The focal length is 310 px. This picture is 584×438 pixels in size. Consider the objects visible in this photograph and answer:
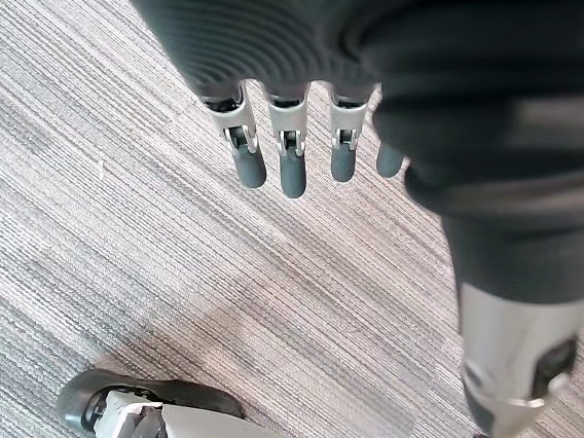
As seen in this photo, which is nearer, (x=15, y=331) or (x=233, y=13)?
(x=233, y=13)

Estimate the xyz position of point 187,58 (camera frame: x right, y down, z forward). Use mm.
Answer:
(-27, -42, 85)

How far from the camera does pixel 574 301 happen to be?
0.165 feet

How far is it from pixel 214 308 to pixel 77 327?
0.478ft

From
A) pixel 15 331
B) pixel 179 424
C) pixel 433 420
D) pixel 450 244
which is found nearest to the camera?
pixel 450 244

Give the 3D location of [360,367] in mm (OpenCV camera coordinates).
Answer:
(95, 205, 416)

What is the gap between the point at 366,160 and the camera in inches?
20.79

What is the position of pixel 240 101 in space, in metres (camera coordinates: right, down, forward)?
(-0.019, -0.045, 0.121)

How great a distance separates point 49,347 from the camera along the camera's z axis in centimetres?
35.4

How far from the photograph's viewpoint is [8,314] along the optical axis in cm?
35.3

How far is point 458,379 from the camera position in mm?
447

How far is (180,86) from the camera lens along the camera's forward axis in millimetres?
475

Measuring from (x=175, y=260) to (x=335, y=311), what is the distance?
224 millimetres

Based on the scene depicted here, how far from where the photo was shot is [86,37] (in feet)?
1.520

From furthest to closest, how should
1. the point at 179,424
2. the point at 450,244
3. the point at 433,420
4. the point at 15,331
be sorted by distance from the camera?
the point at 433,420 > the point at 15,331 > the point at 179,424 > the point at 450,244

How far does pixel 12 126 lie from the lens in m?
0.408

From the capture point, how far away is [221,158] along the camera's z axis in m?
0.460

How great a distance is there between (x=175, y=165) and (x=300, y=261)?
0.218 metres

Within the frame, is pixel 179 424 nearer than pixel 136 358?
Yes

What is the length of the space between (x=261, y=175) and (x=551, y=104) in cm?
13.5

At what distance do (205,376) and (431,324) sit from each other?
0.332m

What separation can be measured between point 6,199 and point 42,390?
218mm

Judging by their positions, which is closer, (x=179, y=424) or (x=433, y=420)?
(x=179, y=424)
